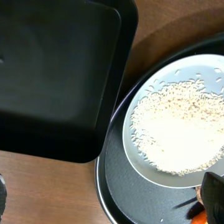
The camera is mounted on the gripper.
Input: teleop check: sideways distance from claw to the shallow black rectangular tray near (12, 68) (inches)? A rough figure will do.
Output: From here, 4 inches to the left.
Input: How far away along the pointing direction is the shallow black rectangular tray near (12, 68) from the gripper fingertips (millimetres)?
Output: The shallow black rectangular tray near (12, 68) is 163 millimetres ahead.
